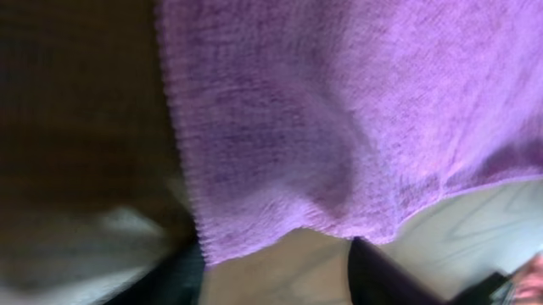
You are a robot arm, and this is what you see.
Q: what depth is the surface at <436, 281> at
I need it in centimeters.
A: 29.7 cm
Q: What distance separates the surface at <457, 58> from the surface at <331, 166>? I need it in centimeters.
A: 8.7 cm
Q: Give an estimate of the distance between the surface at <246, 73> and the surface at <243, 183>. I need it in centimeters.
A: 3.4 cm
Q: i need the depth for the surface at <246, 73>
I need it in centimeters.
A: 7.4 cm
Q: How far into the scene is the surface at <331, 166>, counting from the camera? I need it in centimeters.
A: 9.5 cm
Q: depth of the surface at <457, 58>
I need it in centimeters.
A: 12.6 cm
